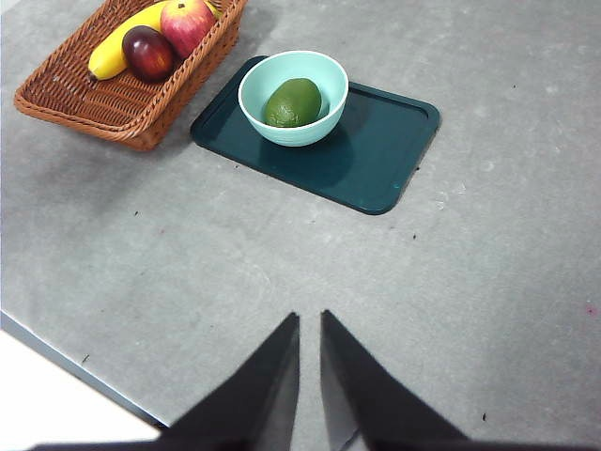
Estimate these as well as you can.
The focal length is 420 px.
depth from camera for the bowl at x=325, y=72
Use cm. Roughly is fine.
48
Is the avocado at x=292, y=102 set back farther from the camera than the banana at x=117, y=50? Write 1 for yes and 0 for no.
0
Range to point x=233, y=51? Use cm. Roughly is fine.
60
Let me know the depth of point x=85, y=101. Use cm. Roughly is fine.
56
